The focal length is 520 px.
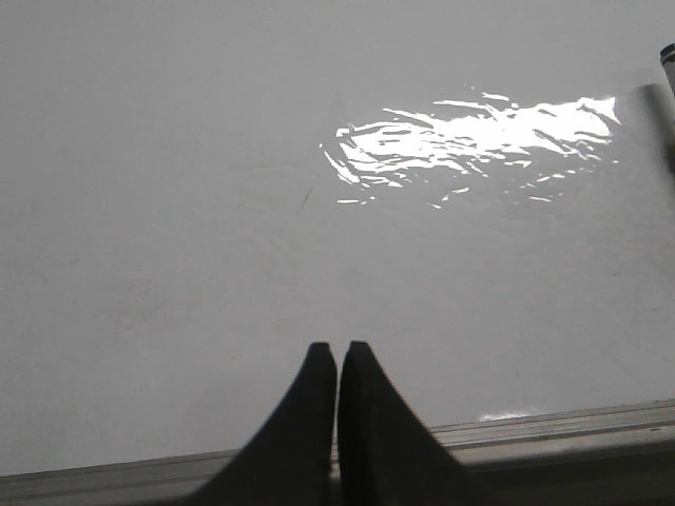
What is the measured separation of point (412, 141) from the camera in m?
0.303

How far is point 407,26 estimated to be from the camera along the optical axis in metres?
0.333

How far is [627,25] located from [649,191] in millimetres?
114

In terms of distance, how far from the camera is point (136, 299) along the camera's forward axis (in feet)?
0.873

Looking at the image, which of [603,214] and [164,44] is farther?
[164,44]

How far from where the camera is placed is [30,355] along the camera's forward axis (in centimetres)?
25.5

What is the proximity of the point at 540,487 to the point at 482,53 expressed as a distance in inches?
9.62

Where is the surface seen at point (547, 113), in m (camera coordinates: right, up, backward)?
(0.124, 0.070, -0.310)

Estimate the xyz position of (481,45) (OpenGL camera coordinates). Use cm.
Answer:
(9.0, 11.6, -32.7)

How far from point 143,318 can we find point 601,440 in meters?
0.229

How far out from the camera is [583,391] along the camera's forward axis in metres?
0.258

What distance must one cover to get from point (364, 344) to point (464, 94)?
0.242 meters

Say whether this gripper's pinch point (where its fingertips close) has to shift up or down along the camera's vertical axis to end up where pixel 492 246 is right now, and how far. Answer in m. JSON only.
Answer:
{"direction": "up", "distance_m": 0.025}

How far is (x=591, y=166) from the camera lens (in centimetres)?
29.7

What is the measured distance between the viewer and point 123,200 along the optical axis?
28.6 cm

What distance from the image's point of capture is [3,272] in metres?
0.270

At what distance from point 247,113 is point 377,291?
13.1cm

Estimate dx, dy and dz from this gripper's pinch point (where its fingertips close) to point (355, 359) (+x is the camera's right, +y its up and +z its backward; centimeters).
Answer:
(0.4, 0.8, 1.5)

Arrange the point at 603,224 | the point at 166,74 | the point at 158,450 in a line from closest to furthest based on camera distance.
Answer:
the point at 158,450 < the point at 603,224 < the point at 166,74

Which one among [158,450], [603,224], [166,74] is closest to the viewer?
[158,450]

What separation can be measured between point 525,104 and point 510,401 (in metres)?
0.170

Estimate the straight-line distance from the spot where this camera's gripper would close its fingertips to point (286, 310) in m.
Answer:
0.153

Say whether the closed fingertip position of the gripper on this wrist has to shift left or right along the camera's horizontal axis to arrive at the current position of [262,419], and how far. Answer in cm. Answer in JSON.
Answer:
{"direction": "left", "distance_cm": 3.6}

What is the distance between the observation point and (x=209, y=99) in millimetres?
311

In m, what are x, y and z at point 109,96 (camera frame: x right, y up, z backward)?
(-0.136, 0.080, -0.311)

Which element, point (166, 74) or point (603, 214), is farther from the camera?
point (166, 74)

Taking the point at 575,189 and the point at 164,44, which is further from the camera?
the point at 164,44
